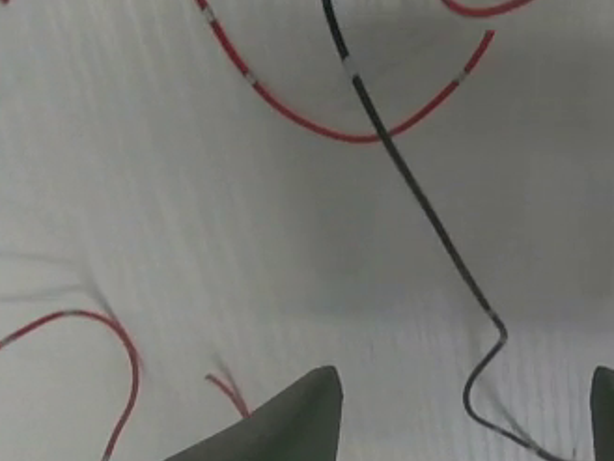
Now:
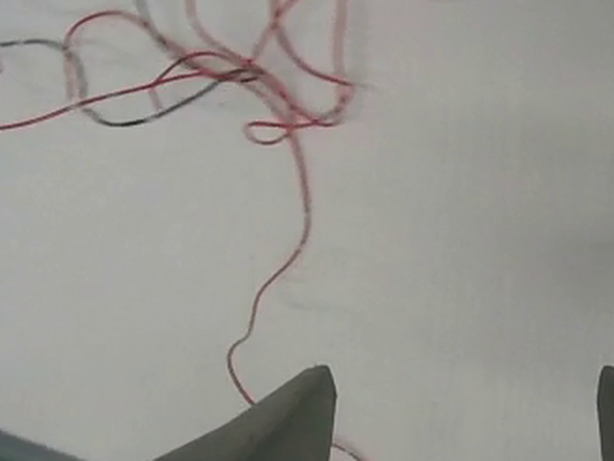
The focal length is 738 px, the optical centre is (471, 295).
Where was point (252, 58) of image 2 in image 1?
out of view
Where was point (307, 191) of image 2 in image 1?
out of view
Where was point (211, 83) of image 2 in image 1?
out of view
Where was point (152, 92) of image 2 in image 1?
out of view
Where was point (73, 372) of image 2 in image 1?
out of view
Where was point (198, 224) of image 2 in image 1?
out of view
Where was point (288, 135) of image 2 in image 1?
out of view
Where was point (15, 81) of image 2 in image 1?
out of view
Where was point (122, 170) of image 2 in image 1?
out of view
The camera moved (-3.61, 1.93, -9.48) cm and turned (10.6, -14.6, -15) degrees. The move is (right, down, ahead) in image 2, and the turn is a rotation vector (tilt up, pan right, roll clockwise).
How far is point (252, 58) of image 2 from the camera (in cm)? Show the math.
In image 1: out of view, so can't triangulate
Estimated depth ~ 31.1 cm
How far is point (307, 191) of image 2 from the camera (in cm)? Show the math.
In image 1: out of view, so can't triangulate
Estimated depth ~ 31.2 cm
